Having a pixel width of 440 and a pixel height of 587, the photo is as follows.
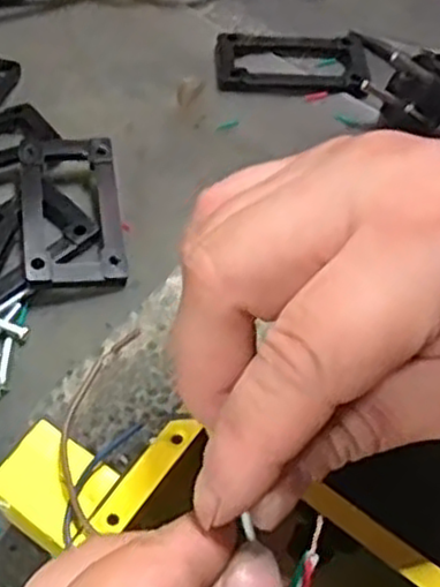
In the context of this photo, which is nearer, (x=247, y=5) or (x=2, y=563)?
(x=2, y=563)

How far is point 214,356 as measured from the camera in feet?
0.572

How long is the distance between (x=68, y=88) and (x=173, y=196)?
9.7cm

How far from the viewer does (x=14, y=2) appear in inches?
17.05

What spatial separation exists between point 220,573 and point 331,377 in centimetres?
5.2

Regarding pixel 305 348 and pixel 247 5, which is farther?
pixel 247 5

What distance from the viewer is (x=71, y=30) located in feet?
1.400

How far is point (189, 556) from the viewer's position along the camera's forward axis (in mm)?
171

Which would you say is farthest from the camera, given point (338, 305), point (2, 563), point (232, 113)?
point (232, 113)

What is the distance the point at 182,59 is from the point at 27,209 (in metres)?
0.138

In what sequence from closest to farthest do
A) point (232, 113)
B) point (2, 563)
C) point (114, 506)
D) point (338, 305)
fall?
point (338, 305) < point (114, 506) < point (2, 563) < point (232, 113)

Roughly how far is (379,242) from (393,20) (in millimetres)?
333

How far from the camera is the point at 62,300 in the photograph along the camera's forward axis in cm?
31.2

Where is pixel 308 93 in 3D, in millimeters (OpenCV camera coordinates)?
(43, -100, 403)

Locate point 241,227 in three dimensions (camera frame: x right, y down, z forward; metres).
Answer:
(0.004, -0.014, 0.171)

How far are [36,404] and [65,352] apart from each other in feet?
0.077

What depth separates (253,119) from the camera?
39.0 cm

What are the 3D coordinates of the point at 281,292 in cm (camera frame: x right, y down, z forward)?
(1.3, 0.0, 17.0)

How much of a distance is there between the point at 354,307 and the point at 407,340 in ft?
0.039

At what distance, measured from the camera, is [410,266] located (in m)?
0.158

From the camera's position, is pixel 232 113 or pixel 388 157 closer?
pixel 388 157

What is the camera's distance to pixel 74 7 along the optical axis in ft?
1.439

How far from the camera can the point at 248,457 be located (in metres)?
0.165
